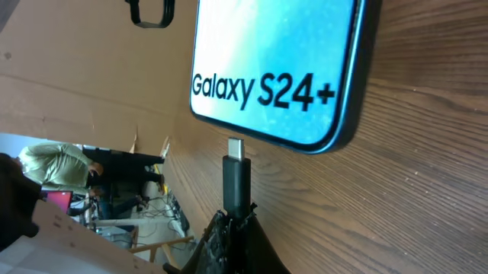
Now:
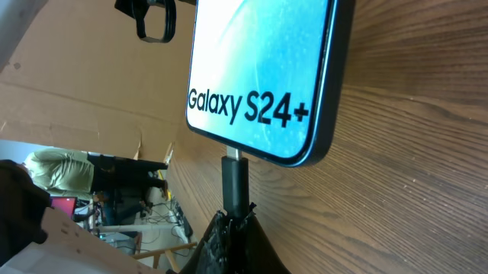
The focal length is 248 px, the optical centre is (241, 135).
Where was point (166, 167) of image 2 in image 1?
[163, 161]
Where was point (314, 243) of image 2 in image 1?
[313, 237]
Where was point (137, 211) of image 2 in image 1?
[133, 206]
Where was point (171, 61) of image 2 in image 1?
[167, 52]
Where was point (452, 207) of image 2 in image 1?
[455, 200]
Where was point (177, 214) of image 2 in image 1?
[173, 208]
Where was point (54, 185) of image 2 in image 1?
[49, 179]
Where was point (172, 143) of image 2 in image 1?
[169, 136]
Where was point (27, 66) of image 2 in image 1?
[18, 56]
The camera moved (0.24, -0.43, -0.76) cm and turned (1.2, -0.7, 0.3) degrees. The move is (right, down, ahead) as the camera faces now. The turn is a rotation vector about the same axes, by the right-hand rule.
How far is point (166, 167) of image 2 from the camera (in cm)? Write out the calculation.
Same point in image 1: (163, 161)
Lens distortion: small
Corrected for the turn = (163, 161) rotated by (-1.2, 0.7, -0.3) degrees = (166, 167)
Parallax in x = 166 - 166 = 0 px, too small to triangulate
Depth: about 92.3 cm
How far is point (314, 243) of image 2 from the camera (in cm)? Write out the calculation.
Same point in image 1: (313, 237)
Lens distortion: small
Corrected for the turn = (313, 237) rotated by (-1.2, 0.7, -0.3) degrees = (318, 243)
Parallax in x = 318 - 314 = 4 px, too small to triangulate
Depth: about 33.5 cm
